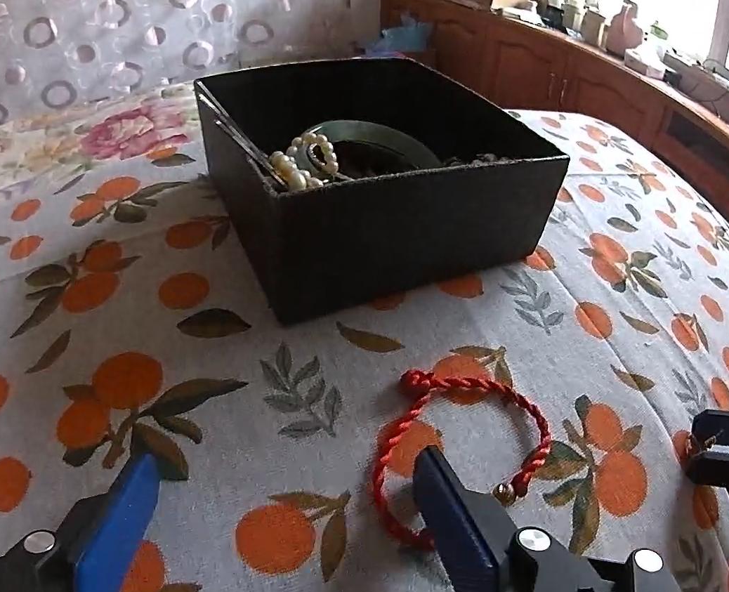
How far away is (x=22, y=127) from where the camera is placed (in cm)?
87.1

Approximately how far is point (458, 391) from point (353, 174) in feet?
0.373

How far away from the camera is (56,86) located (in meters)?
1.361

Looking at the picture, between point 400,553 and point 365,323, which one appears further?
point 365,323

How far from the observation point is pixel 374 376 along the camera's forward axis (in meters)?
0.144

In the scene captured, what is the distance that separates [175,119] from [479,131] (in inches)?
36.60

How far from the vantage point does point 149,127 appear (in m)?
0.872

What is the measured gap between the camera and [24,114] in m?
1.344

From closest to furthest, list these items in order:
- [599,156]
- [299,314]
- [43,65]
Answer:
[299,314]
[599,156]
[43,65]

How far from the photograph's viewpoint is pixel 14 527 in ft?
0.280

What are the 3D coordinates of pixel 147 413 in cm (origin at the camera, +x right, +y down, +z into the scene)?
(-6.9, 3.8, 12.3)

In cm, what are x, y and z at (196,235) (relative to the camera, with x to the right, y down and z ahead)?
(-7.5, -2.9, 18.6)

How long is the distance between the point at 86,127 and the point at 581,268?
114.5cm

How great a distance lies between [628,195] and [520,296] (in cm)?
17.8

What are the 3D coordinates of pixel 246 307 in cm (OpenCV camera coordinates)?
(-4.4, 0.4, 15.9)

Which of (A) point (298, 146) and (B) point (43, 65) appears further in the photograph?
(B) point (43, 65)

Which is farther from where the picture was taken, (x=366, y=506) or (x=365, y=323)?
(x=365, y=323)

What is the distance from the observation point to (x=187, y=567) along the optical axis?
3.62 inches

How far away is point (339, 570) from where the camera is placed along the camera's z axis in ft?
0.322

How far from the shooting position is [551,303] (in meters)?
0.180

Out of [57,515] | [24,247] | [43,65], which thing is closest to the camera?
[57,515]

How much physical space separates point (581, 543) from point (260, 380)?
0.120 m

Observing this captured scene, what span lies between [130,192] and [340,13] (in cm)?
206.4
